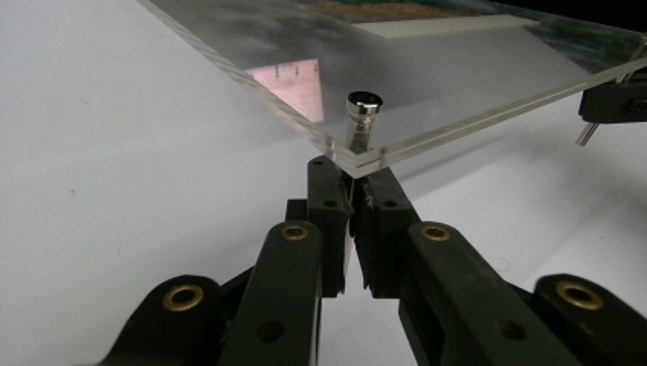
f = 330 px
Operator: distance from camera to the spot at pixel (212, 107)?
Robot: 201 millimeters.
Operator: What's the camera depth reading for the spot at pixel (334, 199)?
Robot: 84 millimeters.
Operator: Checking: how far is the spot at pixel (237, 145) from my camera right now?
Robot: 187 millimeters.
Operator: Compare the spot at pixel (507, 263) with the spot at pixel (421, 316): which one is closer to the camera?
Robot: The spot at pixel (421, 316).
